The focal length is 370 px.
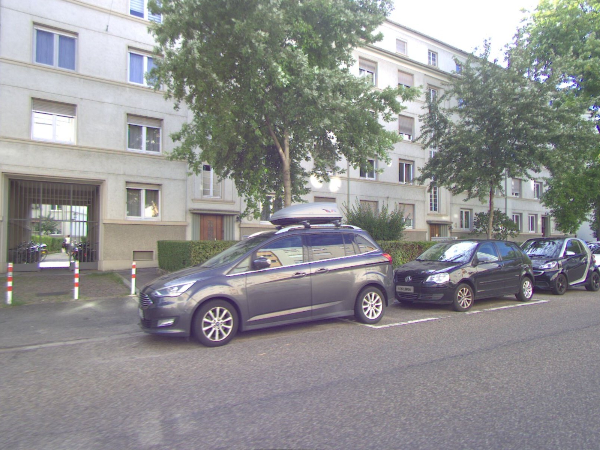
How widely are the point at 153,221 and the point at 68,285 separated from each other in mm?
6321

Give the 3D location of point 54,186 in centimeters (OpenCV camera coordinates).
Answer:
(-1328, -198, 1937)

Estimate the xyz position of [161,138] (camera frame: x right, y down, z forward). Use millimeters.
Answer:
(-6573, -3909, 17215)

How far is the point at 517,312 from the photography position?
7182 mm

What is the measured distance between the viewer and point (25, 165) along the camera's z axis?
46.8 feet

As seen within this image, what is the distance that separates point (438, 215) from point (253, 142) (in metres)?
20.6

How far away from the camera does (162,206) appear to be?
17161 millimetres

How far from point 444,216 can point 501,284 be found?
21208 mm

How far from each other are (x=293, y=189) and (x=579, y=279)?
9.02 metres

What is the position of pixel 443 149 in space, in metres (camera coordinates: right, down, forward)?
(6.26, -3.15, 16.46)

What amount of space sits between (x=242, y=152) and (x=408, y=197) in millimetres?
16698

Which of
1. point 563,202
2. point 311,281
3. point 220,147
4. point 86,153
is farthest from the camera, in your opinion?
point 563,202

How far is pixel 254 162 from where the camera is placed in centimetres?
1389

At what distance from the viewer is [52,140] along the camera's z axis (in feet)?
48.3

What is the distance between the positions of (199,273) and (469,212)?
2961 centimetres

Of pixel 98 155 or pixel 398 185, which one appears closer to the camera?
pixel 98 155

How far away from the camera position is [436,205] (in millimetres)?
28800

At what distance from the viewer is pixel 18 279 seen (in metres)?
11.6

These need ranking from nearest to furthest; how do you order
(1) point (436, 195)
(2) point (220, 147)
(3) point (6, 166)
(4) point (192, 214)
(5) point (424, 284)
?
(5) point (424, 284), (2) point (220, 147), (3) point (6, 166), (4) point (192, 214), (1) point (436, 195)

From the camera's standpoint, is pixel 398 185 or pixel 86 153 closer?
pixel 86 153

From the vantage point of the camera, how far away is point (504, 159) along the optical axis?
49.5 ft

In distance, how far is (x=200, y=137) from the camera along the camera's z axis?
9.35m

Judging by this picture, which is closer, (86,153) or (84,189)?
(86,153)
